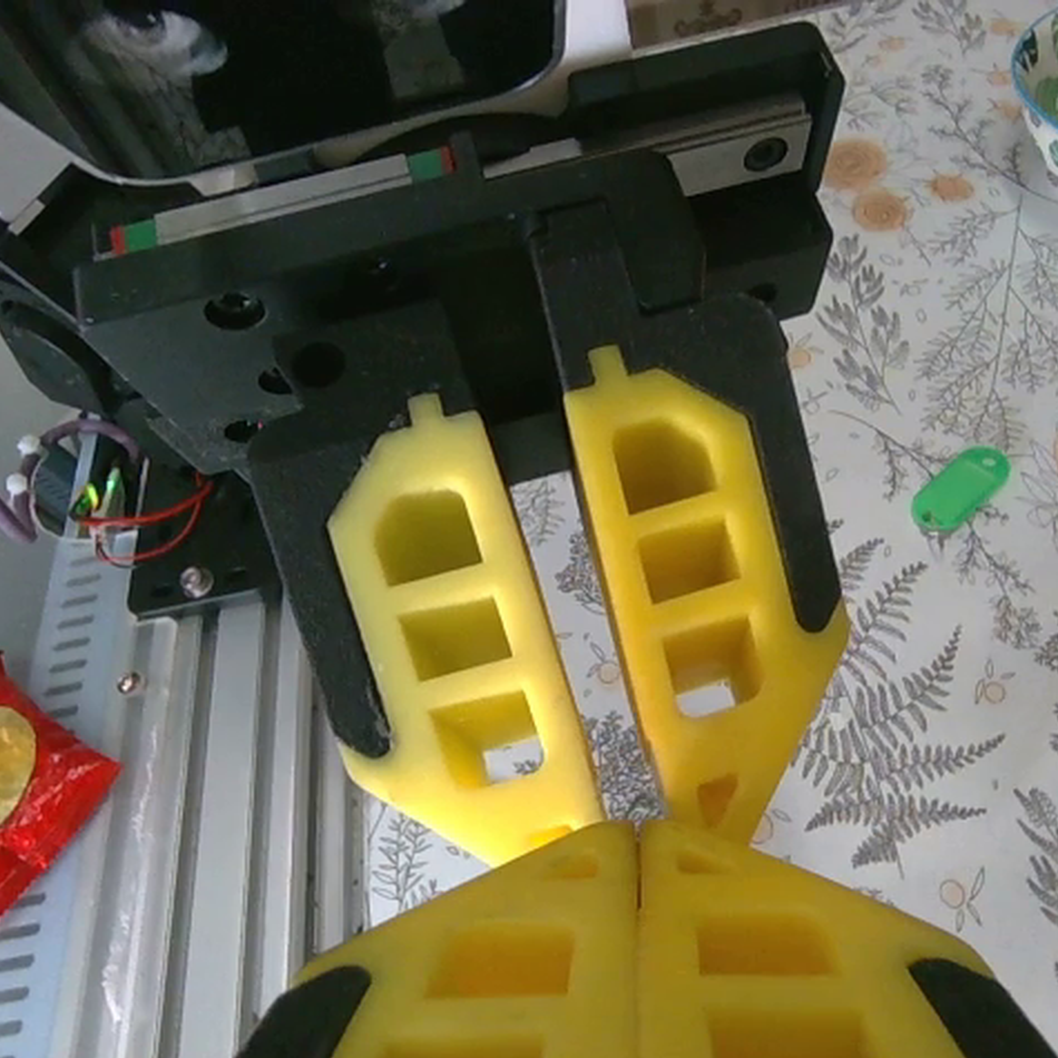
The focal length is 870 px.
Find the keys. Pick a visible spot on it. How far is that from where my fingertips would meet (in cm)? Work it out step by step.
Where the fingertips would meet: pixel (636, 865), depth ≈ 9.3 cm
Keys: pixel (961, 488), depth ≈ 35.6 cm
Forward = object depth − fingertip depth = 35.6 − 9.3 = 26.3 cm
Right of the fingertips ≈ 13.6 cm
Down from the fingertips ≈ -5.4 cm
Distance = √(forward² + right² + down²) = √(26.3² + 13.6² + (-5.4)²) = 30.1 cm
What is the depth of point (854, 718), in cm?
32.1
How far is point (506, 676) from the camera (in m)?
0.098
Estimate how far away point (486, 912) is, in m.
0.072
